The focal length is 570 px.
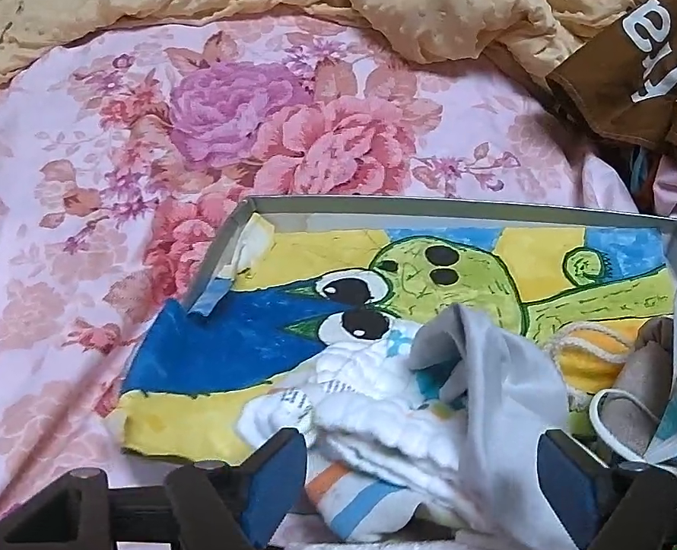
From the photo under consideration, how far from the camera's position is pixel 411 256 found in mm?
426

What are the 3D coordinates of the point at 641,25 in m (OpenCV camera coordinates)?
(0.274, -0.241, 0.444)

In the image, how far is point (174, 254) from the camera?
42.4 cm

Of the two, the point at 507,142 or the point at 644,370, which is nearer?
the point at 644,370

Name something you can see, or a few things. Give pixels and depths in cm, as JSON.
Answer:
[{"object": "shallow box", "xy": [462, 208], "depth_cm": 43.6}, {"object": "pink floral sheet", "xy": [36, 252], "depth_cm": 38.8}, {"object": "white quilted cloth", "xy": [386, 412], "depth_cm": 21.2}, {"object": "grey-white cloth", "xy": [492, 382], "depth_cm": 19.8}]

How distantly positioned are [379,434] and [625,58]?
0.440 meters

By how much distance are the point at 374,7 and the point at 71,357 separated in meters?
0.417

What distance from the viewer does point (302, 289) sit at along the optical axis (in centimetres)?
40.6

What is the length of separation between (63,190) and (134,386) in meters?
0.228

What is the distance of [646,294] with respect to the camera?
377mm

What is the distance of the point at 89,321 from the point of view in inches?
13.27

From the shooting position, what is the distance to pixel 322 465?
225mm

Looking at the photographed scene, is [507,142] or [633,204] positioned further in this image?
[507,142]

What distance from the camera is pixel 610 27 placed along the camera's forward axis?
18.10 inches

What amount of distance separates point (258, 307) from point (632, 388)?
0.250 metres

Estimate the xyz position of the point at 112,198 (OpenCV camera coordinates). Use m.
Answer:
(-0.184, -0.063, 0.434)

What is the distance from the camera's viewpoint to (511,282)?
1.306 ft

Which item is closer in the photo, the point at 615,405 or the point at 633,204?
the point at 615,405
